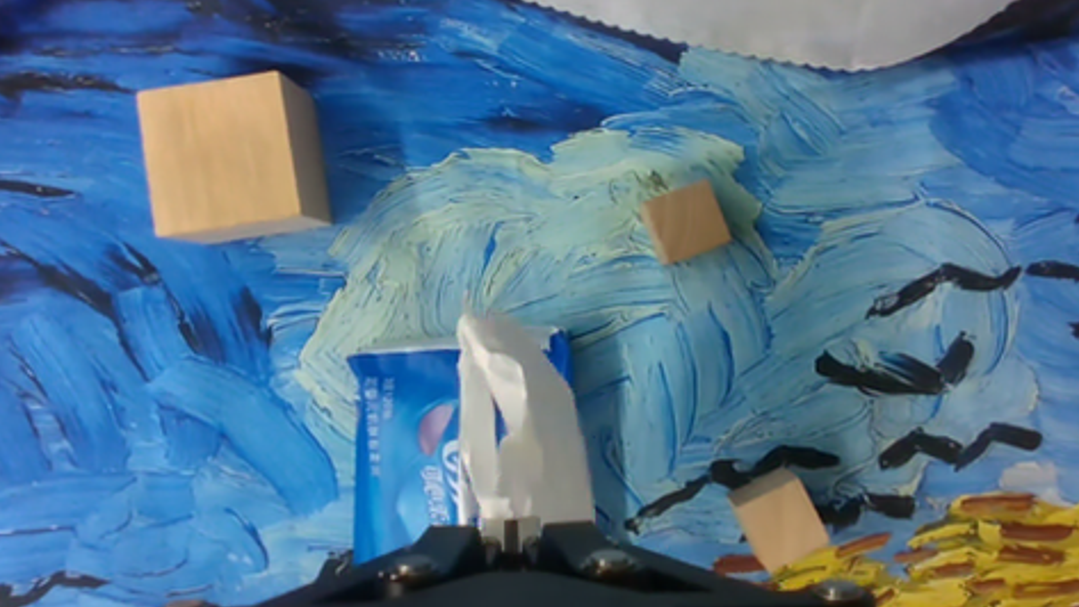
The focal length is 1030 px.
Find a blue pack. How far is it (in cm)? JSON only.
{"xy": [409, 452], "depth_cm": 41.0}
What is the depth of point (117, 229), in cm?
46.5
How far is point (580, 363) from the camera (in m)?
0.461
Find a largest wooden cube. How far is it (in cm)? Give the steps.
Location: (231, 135)
Opposite edges: (222, 81), (244, 237)
Span in the image = sqrt((244 - 222)^2 + (237 - 81)^2) = 158 px
True span: about 6.3 cm
Depth = focal length * true span / span in the image = 1030 * 6.3 / 158 = 41.1 cm
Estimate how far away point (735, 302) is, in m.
0.462
